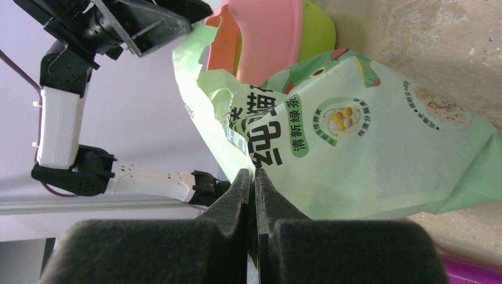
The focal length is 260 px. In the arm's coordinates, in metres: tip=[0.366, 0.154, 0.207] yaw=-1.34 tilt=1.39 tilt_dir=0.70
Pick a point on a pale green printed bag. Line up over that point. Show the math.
Pale green printed bag: at (370, 150)
Going straight down, the gripper lands at: (462, 178)
Error right in the image: about 0.020 m, ignoring height (the point only appears left of the landing spot because of the viewpoint)
Error up in the image: about 0.014 m
Image right, in the arm's axes = (cos(yaw), sin(yaw)) = (cos(-1.34), sin(-1.34)) = (0.229, -0.973)
Image up, in the arm's axes = (-sin(yaw), cos(yaw)) = (0.973, 0.229)
Move = error right * image right + error up * image up = 0.020 * (0.229, -0.973) + 0.014 * (0.973, 0.229) = (0.018, -0.016) m
Target = tip + move = (0.366, 0.154) + (0.018, -0.016) = (0.384, 0.138) m
Distance to move = sqrt(0.018^2 + (-0.016)^2) = 0.024 m
Lined up to begin with (within 0.02 m)? 0.024 >= 0.02, so no
